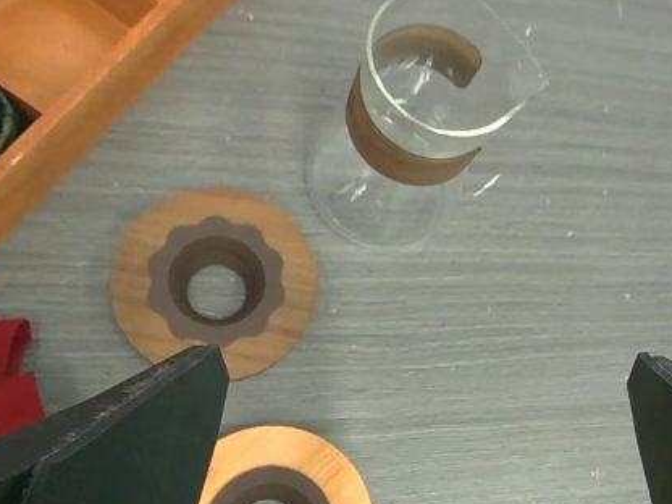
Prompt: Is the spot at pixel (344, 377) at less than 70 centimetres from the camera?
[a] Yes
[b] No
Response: a

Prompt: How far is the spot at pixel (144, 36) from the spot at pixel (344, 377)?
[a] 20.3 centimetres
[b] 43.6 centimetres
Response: a

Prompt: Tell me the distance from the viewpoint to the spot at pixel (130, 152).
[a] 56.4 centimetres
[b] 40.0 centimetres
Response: b

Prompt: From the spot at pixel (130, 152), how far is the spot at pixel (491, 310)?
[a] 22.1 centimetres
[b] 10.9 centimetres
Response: a

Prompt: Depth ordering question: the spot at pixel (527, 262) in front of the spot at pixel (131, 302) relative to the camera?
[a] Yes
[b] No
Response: b

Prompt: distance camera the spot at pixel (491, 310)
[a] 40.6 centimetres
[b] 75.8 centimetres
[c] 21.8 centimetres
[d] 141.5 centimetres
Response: a

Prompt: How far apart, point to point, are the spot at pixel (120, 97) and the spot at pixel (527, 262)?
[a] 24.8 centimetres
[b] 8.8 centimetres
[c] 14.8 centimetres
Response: a

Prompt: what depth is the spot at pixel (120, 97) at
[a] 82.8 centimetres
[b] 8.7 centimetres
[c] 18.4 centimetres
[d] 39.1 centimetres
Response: d

